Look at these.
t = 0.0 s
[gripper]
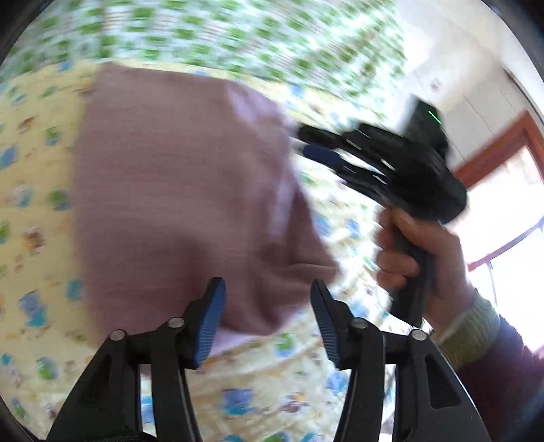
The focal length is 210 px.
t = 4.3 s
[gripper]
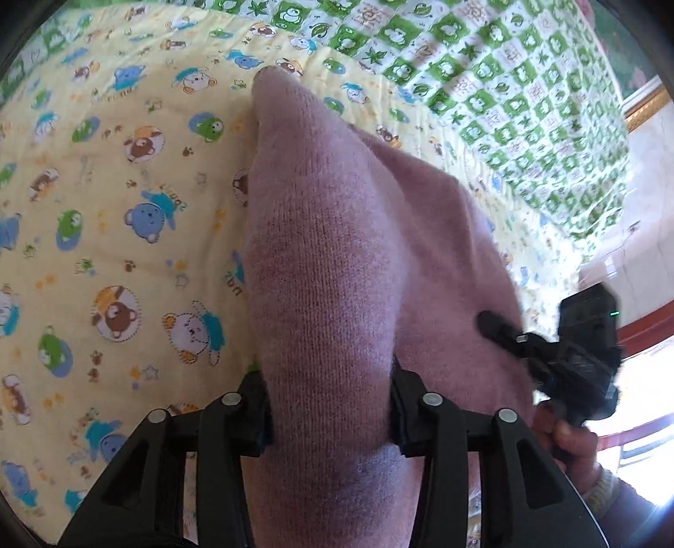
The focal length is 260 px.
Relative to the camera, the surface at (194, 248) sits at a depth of 6.0 inches.
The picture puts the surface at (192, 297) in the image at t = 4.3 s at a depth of 5.7 inches.
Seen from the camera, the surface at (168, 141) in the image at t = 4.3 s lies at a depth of 5.9 inches.
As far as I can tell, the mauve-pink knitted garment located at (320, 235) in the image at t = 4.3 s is 3.8 inches from the camera.
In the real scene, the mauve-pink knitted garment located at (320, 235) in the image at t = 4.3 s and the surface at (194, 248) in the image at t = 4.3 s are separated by 4.0 inches, point to point.
